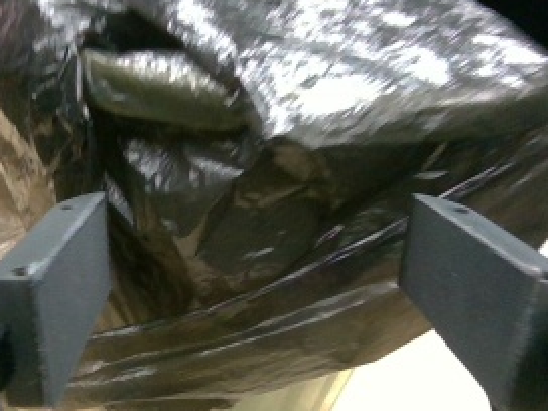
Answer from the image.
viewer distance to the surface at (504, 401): 8 centimeters
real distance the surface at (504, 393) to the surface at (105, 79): 10 centimeters
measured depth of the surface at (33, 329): 6 centimeters
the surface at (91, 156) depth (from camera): 10 centimeters
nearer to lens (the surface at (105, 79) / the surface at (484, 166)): The surface at (105, 79)
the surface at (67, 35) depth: 10 centimeters
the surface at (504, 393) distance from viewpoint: 8 centimeters
